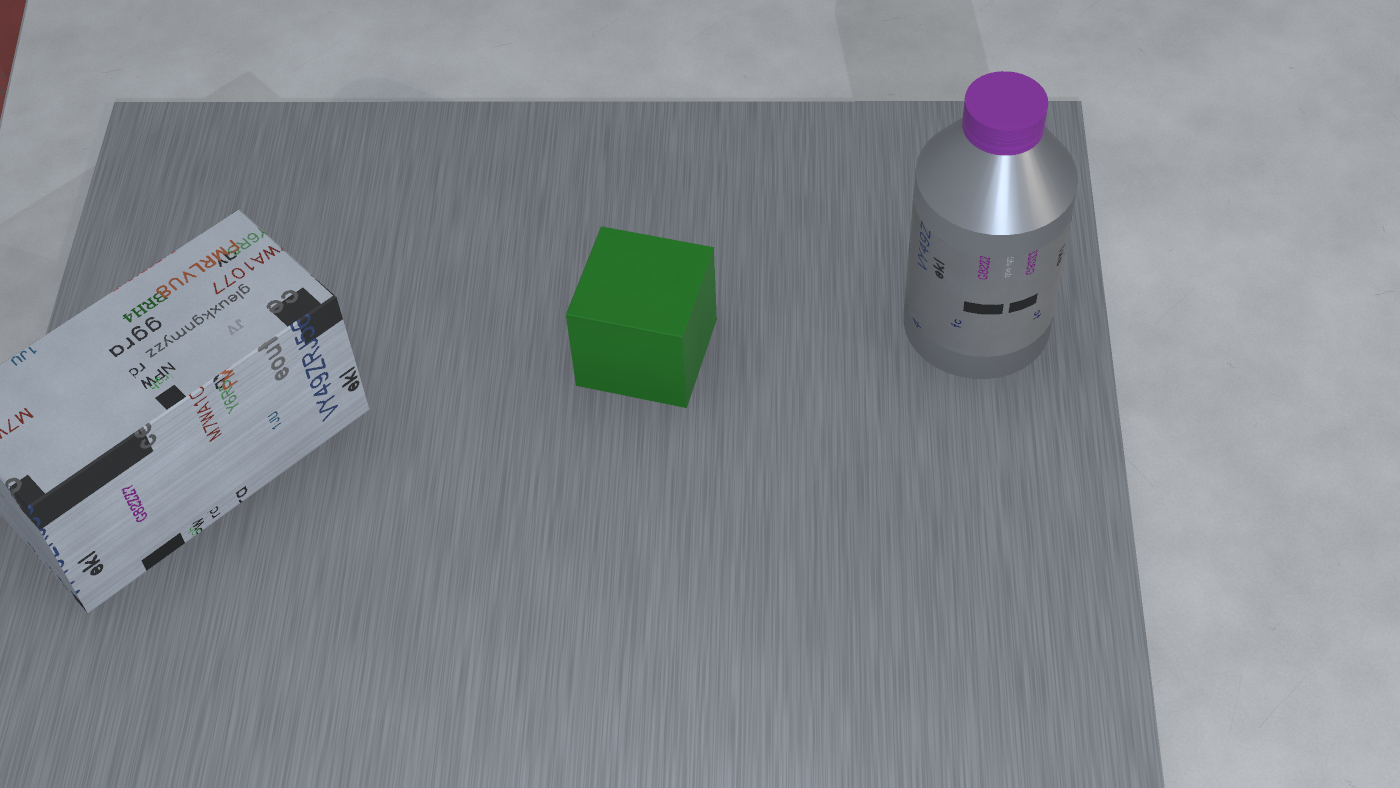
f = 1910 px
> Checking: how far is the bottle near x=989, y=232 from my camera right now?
About 27.7 inches
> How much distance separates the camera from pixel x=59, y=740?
About 27.3 inches
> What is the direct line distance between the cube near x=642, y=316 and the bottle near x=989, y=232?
About 5.4 inches
